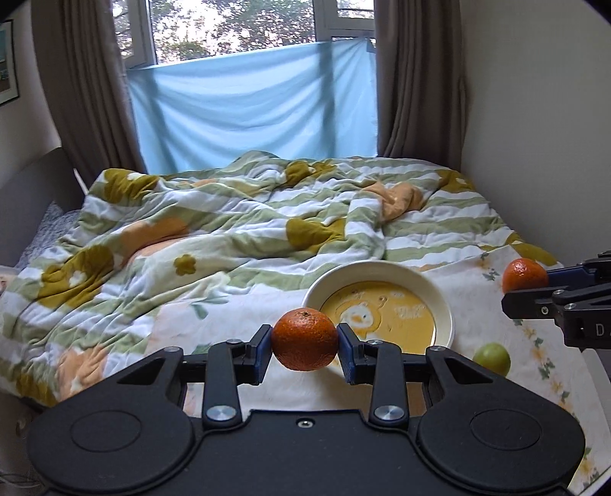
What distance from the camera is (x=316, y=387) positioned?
0.309 m

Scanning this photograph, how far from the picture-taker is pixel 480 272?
0.428m

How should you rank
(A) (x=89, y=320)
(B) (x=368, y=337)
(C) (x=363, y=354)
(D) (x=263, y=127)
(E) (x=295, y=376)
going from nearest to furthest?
(C) (x=363, y=354)
(E) (x=295, y=376)
(B) (x=368, y=337)
(A) (x=89, y=320)
(D) (x=263, y=127)

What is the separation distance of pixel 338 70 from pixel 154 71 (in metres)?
0.955

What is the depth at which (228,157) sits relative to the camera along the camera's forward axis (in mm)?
1436

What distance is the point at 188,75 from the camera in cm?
111.7

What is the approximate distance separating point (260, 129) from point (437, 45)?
101.9 centimetres

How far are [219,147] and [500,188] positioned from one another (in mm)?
1400

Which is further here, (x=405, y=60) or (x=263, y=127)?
(x=263, y=127)

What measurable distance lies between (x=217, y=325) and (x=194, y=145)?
52.10 inches

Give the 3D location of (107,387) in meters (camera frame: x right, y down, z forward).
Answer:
(-0.056, 0.035, 0.062)

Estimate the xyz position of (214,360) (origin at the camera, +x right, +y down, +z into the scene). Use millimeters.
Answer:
(-30, 31, 89)

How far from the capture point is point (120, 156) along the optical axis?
116.6cm

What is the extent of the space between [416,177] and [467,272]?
76.3 centimetres

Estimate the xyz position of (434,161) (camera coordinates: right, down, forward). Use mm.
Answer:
(696, -570, 1359)

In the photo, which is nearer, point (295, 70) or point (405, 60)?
point (405, 60)

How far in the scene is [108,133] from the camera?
41.50 inches

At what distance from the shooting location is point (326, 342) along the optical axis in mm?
129

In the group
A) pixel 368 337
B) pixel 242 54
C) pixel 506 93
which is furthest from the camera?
pixel 242 54

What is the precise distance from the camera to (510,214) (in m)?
0.945

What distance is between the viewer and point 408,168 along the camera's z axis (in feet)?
3.792

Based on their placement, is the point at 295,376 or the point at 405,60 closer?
the point at 295,376

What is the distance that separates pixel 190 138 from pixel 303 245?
1.050m
